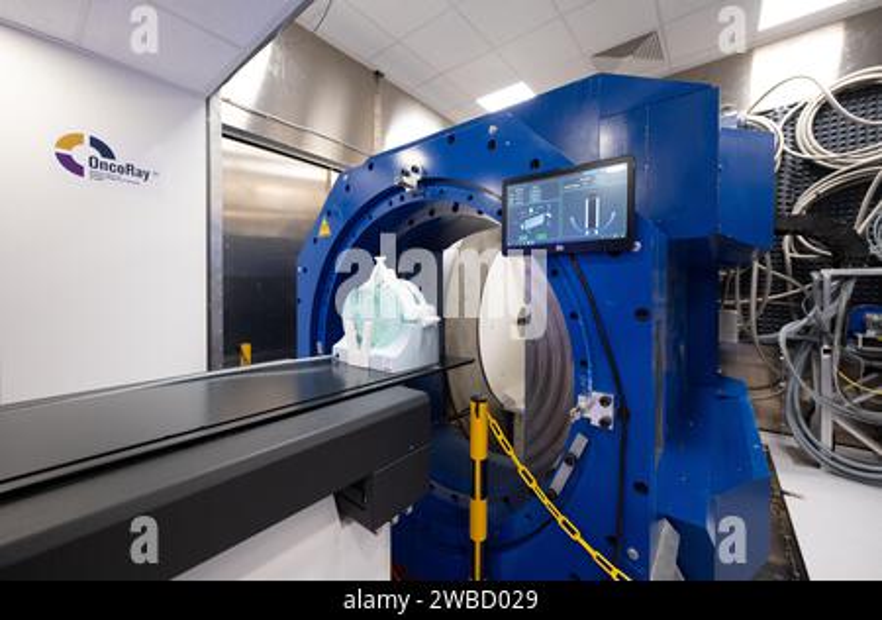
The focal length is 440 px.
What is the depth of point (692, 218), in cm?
158.8
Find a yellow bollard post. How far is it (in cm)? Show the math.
Pixel: (479, 483)
Edges: (477, 579), (479, 397)
Apparent span = sqrt((479 - 477)**2 + (579 - 397)**2) = 182 px
Real span ~ 75.2 cm
Distance = focal length * real span / apparent span = 440 * 75.2 / 182 = 181.8 cm
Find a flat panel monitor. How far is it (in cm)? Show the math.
Pixel: (573, 208)
Edges: (502, 222), (634, 199)
Apparent span = sqrt((634 - 502)**2 + (222 - 199)**2) = 134 px
Real span ~ 48.3 cm
Distance = focal length * real span / apparent span = 440 * 48.3 / 134 = 158.6 cm
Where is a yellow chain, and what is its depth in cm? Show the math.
Pixel: (553, 509)
Edges: (490, 416), (616, 579)
Apparent span = sqrt((616 - 490)**2 + (579 - 416)**2) = 206 px
Real span ~ 76.6 cm
Distance = focal length * real span / apparent span = 440 * 76.6 / 206 = 163.6 cm
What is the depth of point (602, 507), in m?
1.58
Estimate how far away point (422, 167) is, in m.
2.12
